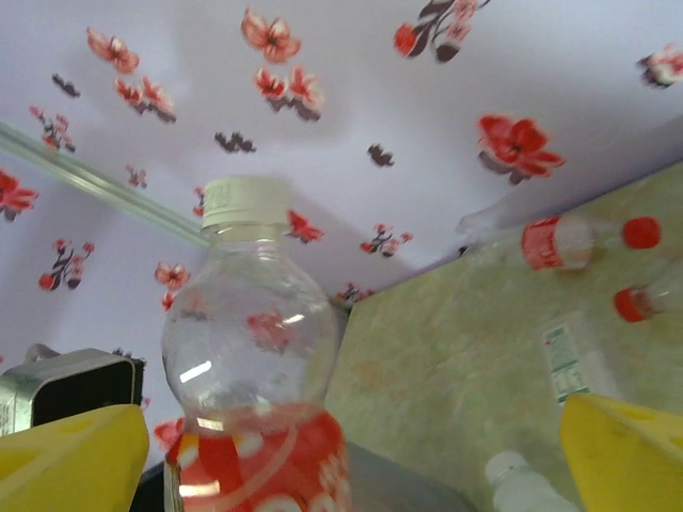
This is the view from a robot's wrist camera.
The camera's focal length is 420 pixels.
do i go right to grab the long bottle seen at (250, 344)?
No.

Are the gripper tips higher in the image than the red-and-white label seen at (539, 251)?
No.

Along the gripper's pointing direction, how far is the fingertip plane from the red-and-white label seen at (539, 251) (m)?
Projected onto the approach axis, the distance from the fingertips to the red-and-white label seen at (539, 251) comes to 0.356 m.

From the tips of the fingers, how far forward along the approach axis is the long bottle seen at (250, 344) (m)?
Along the gripper's pointing direction, the long bottle seen at (250, 344) lies ahead of the fingertips by 0.037 m.

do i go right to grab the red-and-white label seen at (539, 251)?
Yes.

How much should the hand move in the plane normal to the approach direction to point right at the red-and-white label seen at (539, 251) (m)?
To center the red-and-white label seen at (539, 251) on the tool axis, the gripper moves 0.217 m right and 0.117 m down.

